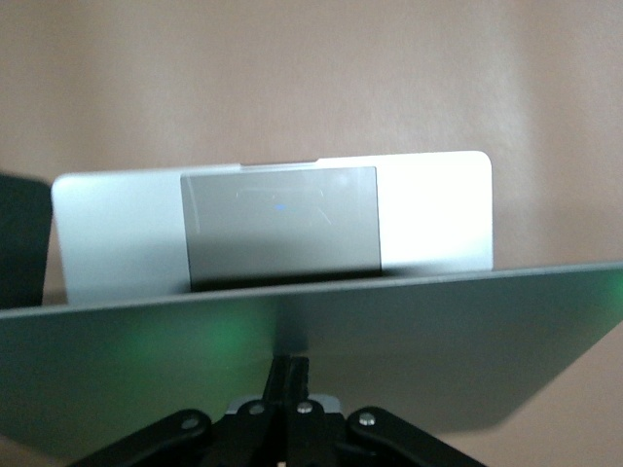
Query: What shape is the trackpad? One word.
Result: Rectangular
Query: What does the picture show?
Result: A black gripper is in front of a partly open silver laptop resting on a tan surface.
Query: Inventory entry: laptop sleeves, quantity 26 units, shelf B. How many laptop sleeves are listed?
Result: The entry lists 26 units.
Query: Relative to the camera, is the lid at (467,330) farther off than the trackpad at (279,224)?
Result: no
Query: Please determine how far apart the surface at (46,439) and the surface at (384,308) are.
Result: 8.1 in
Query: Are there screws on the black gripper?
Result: Yes, there are screws on the black gripper.
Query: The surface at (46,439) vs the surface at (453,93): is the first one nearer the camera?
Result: yes
